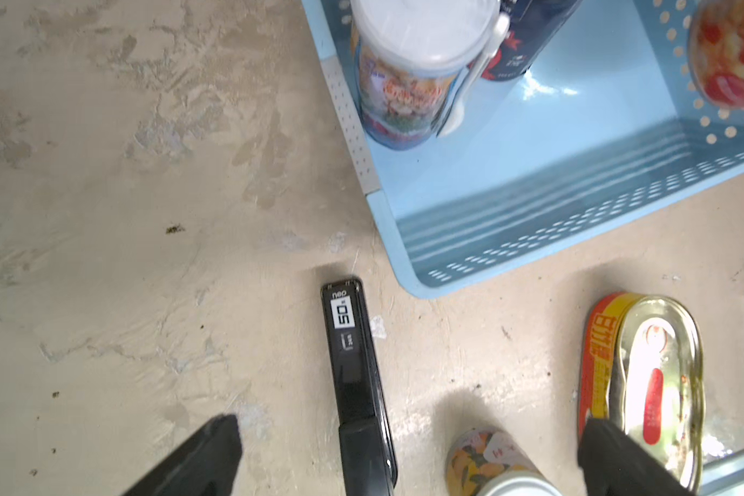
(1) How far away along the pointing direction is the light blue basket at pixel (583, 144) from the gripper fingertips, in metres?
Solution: 0.246m
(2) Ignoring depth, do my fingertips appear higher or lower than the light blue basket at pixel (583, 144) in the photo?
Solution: lower
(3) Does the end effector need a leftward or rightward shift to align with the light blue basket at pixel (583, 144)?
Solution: right
